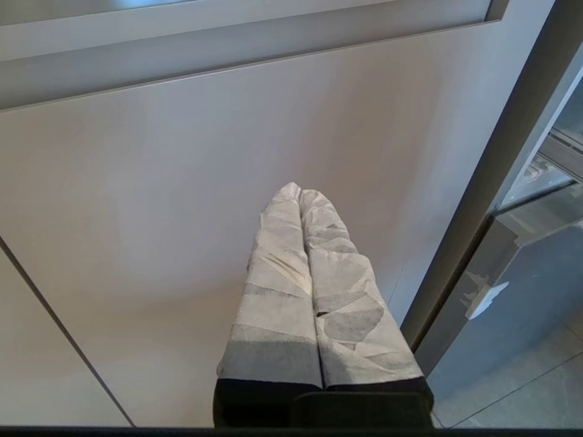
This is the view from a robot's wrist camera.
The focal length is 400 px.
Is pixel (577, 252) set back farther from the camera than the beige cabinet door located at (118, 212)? yep
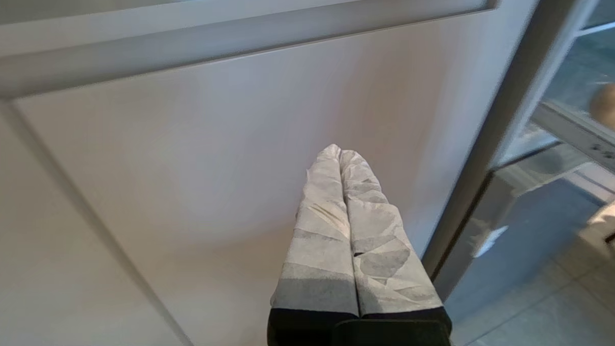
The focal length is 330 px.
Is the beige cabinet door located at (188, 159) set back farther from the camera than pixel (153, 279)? nope
